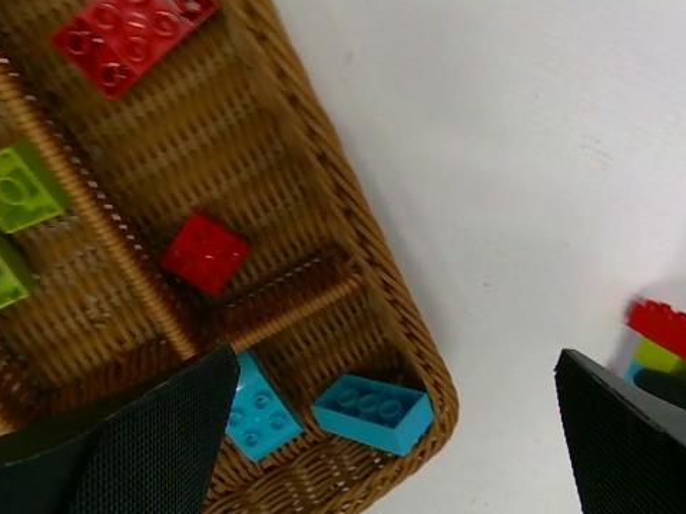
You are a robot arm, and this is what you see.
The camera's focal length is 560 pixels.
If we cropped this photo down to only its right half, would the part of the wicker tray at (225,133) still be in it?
no
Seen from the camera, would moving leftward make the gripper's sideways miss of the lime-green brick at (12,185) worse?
no
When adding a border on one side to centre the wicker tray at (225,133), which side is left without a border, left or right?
right
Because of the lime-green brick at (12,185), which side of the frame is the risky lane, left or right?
left
